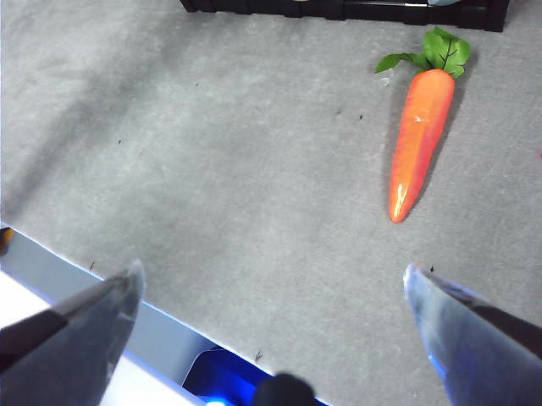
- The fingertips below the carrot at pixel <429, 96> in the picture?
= yes
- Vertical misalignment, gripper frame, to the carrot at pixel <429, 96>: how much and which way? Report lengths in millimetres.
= up 37
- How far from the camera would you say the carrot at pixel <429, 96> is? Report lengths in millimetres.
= 333
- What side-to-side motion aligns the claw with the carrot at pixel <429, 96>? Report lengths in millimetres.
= right 133
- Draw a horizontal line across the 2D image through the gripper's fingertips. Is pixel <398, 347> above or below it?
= below
